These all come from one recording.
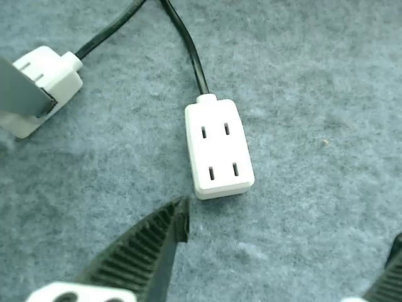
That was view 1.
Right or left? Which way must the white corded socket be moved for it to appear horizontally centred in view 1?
right

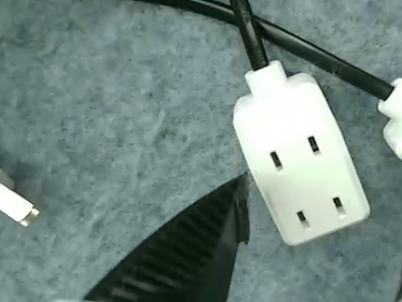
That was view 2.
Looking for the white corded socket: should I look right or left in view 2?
right

